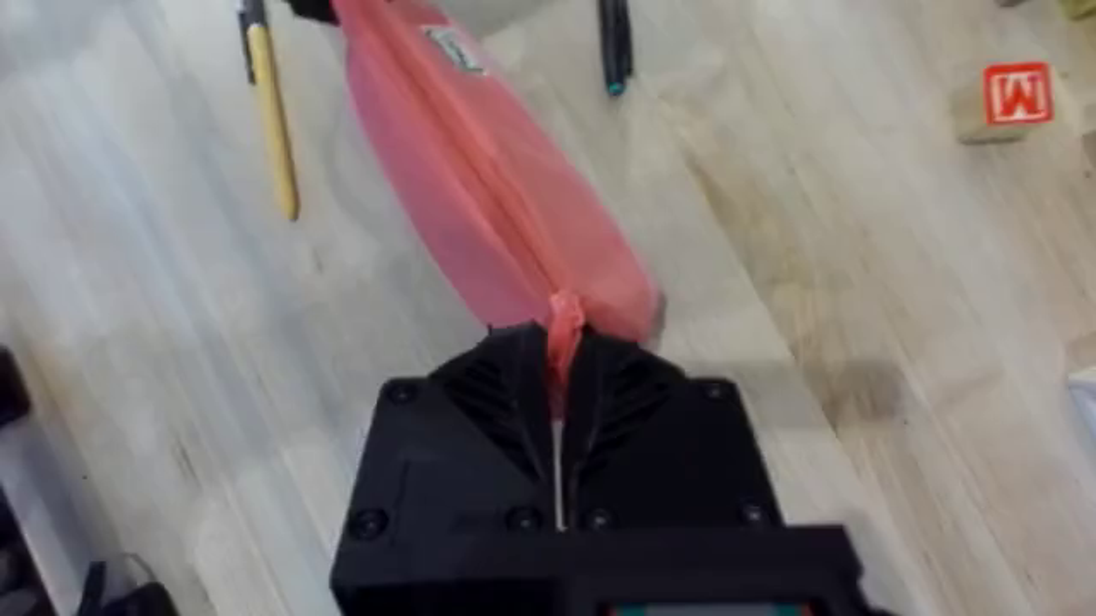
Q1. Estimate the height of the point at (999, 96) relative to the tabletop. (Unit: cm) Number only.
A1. 3.0

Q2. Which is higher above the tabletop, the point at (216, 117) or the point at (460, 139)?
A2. point at (460, 139)

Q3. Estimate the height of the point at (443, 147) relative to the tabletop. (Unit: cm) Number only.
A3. 15.5

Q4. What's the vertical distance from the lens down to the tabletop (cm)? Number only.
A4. 34.8

